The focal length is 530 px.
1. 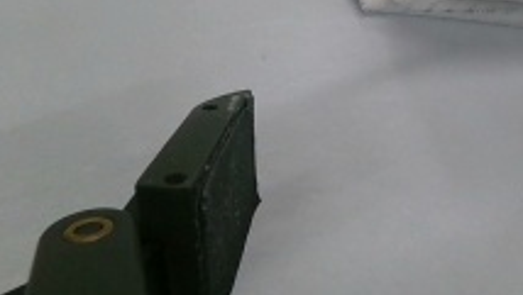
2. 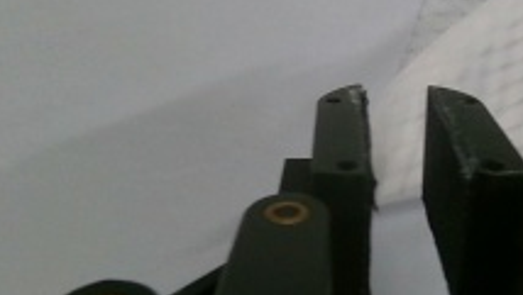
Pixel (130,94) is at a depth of 134 mm.
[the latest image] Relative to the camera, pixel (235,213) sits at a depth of 128 mm.
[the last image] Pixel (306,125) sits 138 mm from the camera.
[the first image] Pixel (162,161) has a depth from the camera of 80 mm.
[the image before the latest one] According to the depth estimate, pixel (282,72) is 157 mm from the camera.
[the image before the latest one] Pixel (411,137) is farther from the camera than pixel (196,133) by 65 mm.
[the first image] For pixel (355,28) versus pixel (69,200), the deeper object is pixel (355,28).
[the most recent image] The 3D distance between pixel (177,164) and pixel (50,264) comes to 33 mm.
